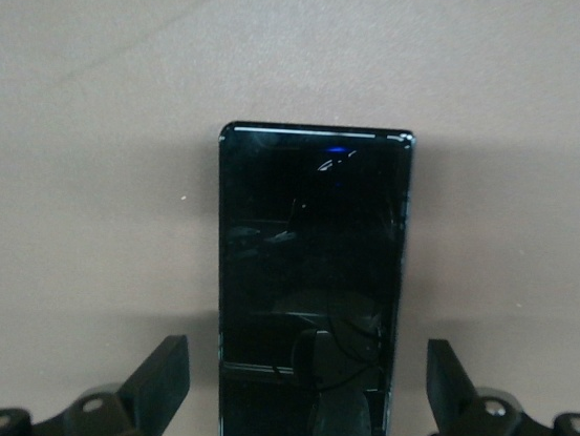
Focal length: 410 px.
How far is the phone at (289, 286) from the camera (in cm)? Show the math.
Real span ≈ 6.8 cm
Endpoints: (219, 286), (400, 286)
Span in the image = 400 - 219 = 181 px
Distance from the camera = focal length * real span / span in the image = 410 * 6.8 / 181 = 15.4 cm
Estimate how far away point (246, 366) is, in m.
0.16
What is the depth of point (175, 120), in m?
0.15
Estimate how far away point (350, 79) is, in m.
0.15
